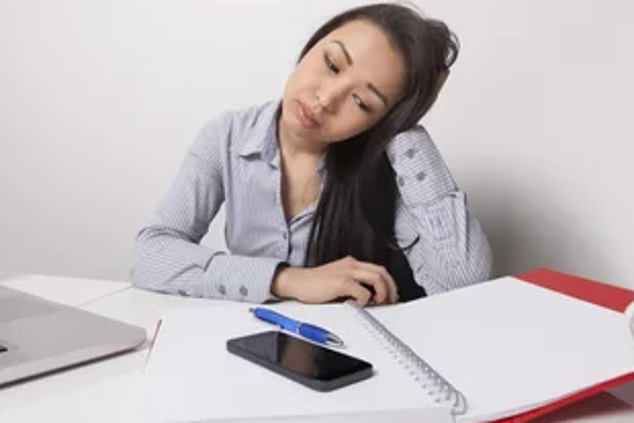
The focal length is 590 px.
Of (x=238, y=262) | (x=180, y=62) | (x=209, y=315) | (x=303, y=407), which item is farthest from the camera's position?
(x=180, y=62)

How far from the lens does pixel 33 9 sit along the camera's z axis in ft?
5.45

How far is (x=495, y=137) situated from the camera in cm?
116

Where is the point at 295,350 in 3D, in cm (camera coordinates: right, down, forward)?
(-2, 10, 47)

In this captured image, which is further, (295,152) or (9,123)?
(9,123)

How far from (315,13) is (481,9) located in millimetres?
375

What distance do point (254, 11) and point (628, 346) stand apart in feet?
3.81

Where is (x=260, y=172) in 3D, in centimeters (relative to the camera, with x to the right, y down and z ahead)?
(-10, -7, 107)

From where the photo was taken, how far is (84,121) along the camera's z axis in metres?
1.61

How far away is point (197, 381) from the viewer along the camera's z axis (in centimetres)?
43

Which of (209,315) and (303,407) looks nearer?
(303,407)

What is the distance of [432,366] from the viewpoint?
18.3 inches

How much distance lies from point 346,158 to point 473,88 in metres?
0.33

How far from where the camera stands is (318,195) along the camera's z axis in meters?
1.08

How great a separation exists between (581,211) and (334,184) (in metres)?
0.45

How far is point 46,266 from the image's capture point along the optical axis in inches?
66.7

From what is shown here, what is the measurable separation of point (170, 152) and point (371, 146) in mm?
688

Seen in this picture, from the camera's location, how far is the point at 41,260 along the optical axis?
1694 millimetres

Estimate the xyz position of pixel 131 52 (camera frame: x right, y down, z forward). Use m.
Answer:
(-0.50, -0.43, 1.56)

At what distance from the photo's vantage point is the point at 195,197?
3.40 feet

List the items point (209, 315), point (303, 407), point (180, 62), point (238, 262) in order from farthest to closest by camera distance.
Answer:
point (180, 62) → point (238, 262) → point (209, 315) → point (303, 407)

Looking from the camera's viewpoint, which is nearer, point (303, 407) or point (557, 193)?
point (303, 407)

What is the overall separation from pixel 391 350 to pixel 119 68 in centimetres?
133
